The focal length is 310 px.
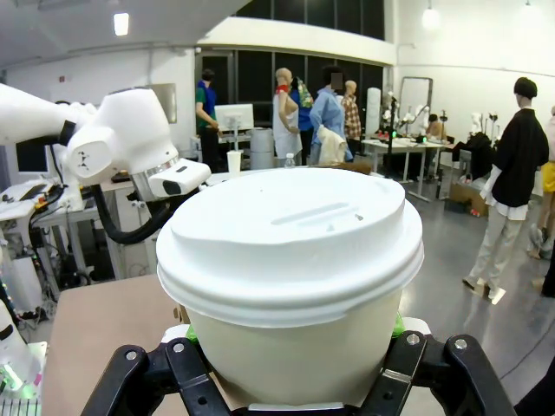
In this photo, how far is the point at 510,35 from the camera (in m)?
3.85

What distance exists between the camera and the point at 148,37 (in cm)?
447.9

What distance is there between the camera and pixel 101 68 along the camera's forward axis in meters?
4.73

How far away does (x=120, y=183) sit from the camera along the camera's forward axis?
1915 mm

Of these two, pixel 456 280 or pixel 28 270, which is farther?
pixel 456 280

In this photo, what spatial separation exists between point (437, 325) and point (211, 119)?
140.54 inches

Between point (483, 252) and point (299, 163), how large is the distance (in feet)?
6.75

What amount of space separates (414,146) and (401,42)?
159.38 inches

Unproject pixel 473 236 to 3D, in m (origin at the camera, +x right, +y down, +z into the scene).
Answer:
(2.335, 0.255, 3.262)

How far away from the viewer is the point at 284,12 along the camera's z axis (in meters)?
5.47

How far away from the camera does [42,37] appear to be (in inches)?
115.93

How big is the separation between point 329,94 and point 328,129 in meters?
0.34

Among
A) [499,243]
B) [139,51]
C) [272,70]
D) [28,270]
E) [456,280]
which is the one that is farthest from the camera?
[272,70]

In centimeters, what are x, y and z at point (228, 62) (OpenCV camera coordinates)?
(-95.5, -294.7, 560.6)

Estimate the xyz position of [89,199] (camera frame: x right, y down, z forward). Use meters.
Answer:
(-1.361, -0.109, 2.012)

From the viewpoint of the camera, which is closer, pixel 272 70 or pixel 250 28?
pixel 250 28

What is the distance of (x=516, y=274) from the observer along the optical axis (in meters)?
2.42

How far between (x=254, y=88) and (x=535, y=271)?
563.8 cm

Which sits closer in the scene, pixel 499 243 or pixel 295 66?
pixel 499 243

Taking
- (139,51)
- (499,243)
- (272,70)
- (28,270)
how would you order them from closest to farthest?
(28,270) < (499,243) < (139,51) < (272,70)

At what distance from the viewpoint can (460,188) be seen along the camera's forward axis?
4034mm

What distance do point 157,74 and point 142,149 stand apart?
5.82m

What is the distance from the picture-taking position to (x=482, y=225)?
11.662 ft
